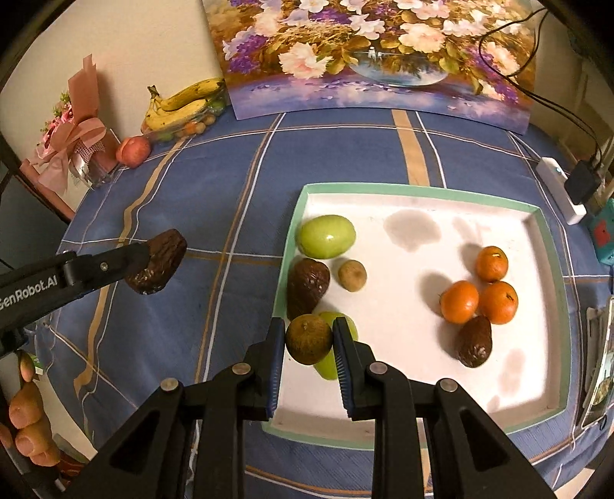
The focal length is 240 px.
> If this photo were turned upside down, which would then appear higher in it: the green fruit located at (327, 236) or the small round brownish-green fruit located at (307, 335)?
the small round brownish-green fruit
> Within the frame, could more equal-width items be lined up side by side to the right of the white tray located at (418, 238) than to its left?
no
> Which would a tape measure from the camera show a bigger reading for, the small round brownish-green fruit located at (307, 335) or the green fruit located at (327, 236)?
the green fruit
